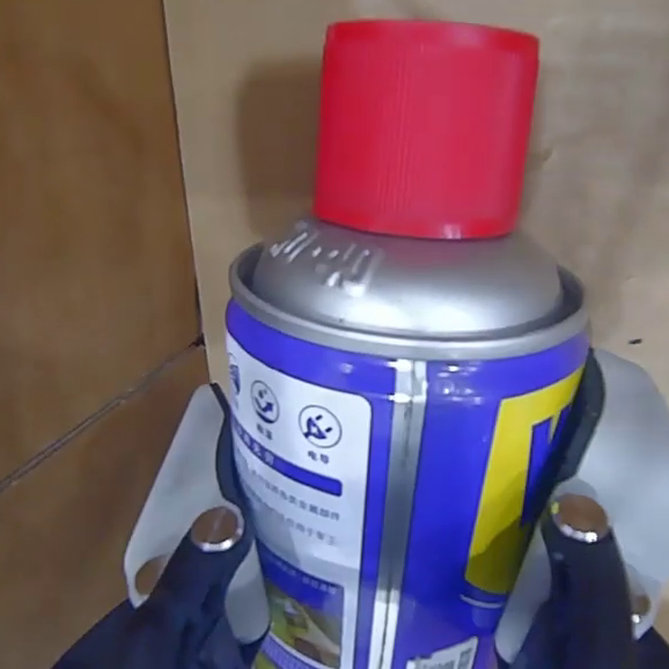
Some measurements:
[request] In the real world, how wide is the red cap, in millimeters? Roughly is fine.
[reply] 33 mm
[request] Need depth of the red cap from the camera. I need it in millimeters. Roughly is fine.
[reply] 78 mm
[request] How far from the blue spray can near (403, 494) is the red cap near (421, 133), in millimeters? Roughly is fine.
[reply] 53 mm
